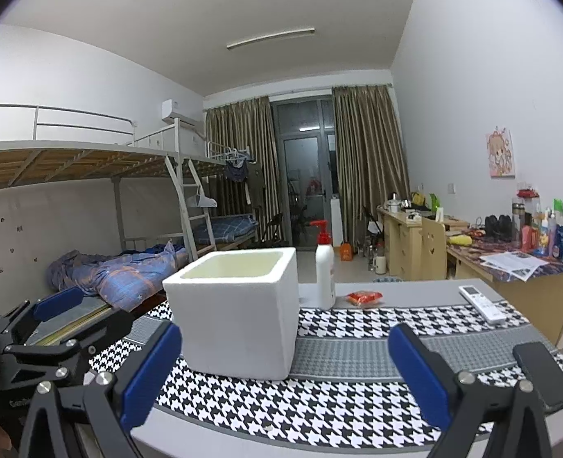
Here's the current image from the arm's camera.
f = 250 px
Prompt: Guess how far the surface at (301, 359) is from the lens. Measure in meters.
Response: Depth: 0.37 meters.

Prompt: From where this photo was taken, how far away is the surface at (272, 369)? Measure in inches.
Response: Estimated at 12 inches.

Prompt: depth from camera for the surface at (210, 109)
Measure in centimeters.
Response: I'd estimate 422 centimeters.

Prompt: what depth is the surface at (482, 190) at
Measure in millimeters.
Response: I'd say 1391 millimeters.

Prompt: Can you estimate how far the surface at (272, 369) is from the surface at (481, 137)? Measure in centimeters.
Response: Looks like 194 centimeters.

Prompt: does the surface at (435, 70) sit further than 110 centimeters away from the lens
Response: yes

